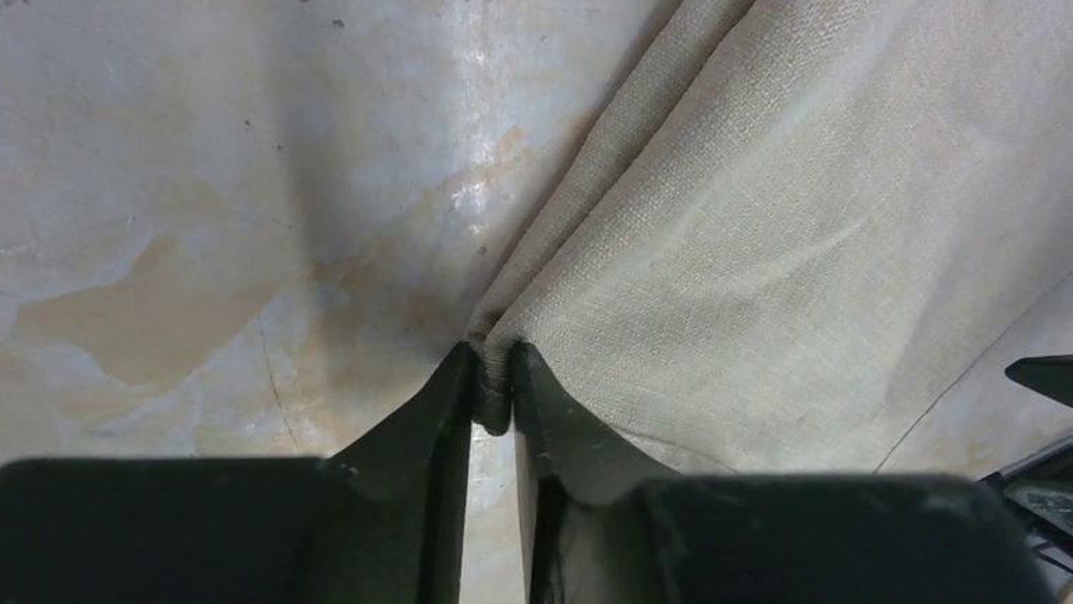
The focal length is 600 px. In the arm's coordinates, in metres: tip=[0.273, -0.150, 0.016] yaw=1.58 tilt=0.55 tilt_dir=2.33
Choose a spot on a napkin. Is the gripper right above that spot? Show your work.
Napkin: pixel (783, 225)
Spot straight below the gripper: (484, 348)
Error right in the image ≈ 0.093 m
Error up in the image ≈ 0.019 m
Image right, in the arm's axes = (cos(yaw), sin(yaw)) = (cos(1.58), sin(1.58)) = (-0.009, 1.000)
Image up, in the arm's axes = (-sin(yaw), cos(yaw)) = (-1.000, -0.009)
Move = error right × image right + error up × image up = 0.093 × (-0.009, 1.000) + 0.019 × (-1.000, -0.009) = (-0.020, 0.093) m
New position = tip + move = (0.273, -0.150) + (-0.020, 0.093) = (0.253, -0.057) m
Length of the move = √((-0.020)² + 0.093²) = 0.095 m
Lined up (within 0.02 m)? 0.095 ≥ 0.02, so no
